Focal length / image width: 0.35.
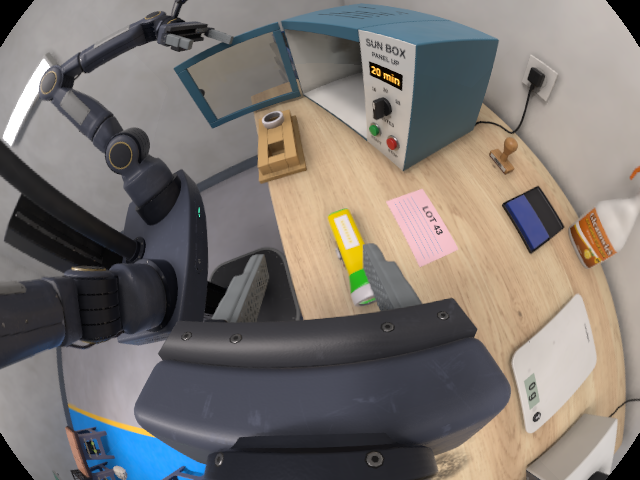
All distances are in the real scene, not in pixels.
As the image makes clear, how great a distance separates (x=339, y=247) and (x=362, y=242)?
1.33 inches

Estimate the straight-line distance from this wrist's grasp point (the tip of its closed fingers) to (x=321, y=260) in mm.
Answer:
190

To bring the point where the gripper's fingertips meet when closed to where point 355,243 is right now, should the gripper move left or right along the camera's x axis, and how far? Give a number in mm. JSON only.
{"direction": "right", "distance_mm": 54}

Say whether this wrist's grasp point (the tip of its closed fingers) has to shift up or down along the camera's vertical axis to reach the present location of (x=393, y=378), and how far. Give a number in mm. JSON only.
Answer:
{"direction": "down", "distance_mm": 20}

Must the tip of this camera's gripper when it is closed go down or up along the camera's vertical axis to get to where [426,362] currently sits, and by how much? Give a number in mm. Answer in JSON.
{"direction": "down", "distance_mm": 18}

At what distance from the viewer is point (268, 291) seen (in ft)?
3.381

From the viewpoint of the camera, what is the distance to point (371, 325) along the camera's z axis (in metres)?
0.069

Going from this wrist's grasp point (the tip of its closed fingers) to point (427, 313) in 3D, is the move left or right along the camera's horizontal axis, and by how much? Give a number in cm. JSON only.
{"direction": "right", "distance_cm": 4.1}

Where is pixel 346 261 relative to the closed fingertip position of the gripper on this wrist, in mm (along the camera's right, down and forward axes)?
(40, 14, 144)

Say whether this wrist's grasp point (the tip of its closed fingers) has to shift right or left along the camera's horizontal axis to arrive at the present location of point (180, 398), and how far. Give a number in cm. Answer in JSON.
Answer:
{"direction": "left", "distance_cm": 3.5}

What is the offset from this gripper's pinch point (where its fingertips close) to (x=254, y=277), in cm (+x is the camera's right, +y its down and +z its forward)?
(-3.5, 0.7, -3.3)

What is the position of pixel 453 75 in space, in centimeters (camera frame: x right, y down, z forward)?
(20.2, -24.9, 23.3)

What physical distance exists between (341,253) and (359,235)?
3.7cm

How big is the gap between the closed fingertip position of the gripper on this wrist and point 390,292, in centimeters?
7.1

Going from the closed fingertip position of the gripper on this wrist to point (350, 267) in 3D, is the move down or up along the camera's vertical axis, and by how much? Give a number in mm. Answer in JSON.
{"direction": "down", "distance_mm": 22}

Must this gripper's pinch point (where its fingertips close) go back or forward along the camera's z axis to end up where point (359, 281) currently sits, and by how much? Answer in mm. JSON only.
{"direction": "forward", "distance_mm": 118}

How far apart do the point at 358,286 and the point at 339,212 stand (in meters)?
0.123

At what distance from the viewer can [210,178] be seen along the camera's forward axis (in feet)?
5.563

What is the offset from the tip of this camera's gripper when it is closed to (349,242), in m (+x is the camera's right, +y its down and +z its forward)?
(0.046, -0.012, 0.154)

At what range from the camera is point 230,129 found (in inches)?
54.68
